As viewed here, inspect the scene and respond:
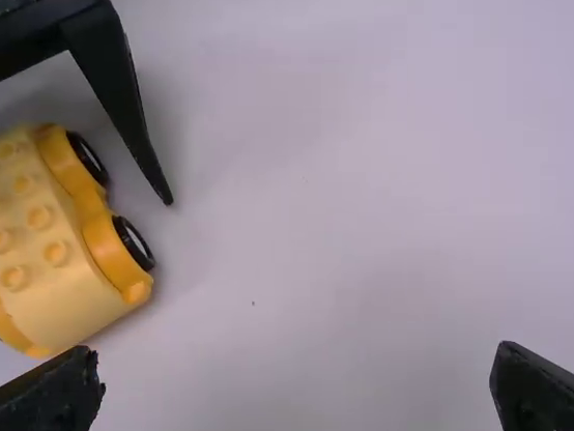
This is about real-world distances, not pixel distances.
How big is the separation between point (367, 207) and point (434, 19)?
12.1cm

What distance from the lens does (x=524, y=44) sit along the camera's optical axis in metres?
0.220

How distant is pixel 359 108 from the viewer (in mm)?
208

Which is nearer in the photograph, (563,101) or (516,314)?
(516,314)

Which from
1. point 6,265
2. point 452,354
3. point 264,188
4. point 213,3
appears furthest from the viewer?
point 213,3

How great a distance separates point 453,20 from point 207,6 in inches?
5.47

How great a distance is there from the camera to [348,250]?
18.5cm

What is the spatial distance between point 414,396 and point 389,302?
0.128 feet

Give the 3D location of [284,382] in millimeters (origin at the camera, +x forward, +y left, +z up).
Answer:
(167, 1, -69)

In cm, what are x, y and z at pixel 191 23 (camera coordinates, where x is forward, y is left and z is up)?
(22.8, 5.4, 10.8)

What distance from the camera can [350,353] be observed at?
6.70 inches

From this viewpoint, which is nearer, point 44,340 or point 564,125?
point 44,340

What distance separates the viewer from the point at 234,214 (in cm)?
19.1

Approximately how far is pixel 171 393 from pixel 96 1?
0.150 m

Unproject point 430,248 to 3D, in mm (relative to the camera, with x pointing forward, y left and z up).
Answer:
(184, -66, -15)

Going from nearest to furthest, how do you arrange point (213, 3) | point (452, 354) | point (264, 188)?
point (452, 354) < point (264, 188) < point (213, 3)

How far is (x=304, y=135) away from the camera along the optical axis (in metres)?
0.204

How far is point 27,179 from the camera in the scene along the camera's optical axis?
0.156 metres

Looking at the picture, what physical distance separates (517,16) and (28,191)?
0.261 m

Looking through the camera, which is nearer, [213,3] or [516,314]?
[516,314]

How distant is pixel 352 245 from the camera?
0.608ft

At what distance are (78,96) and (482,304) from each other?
0.223 metres

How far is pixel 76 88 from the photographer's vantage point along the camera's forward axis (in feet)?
0.707
